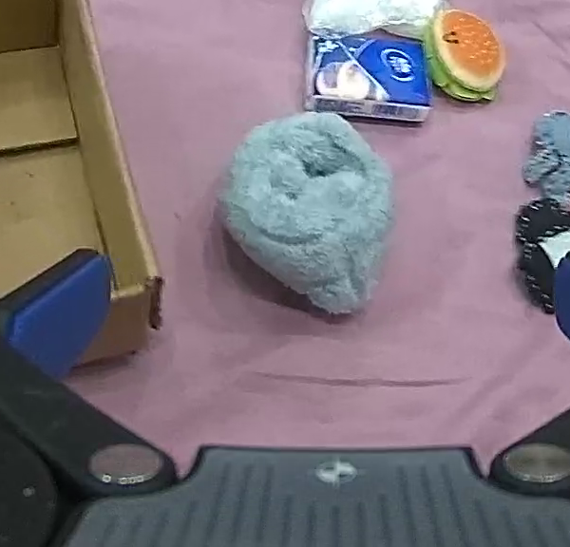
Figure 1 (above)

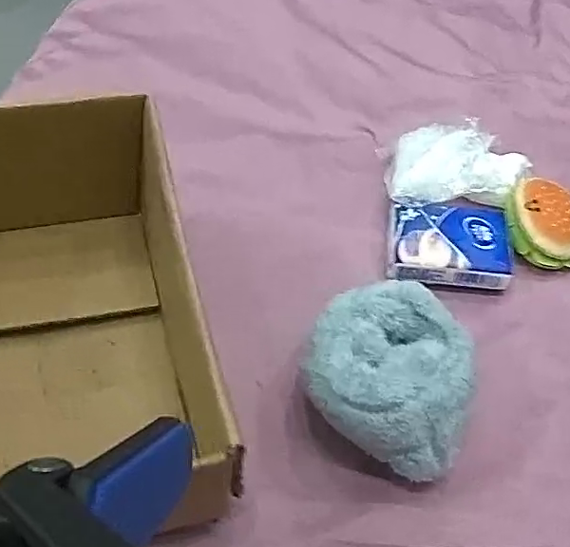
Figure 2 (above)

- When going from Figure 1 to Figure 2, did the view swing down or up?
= up
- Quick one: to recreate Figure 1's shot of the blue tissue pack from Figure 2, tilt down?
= yes
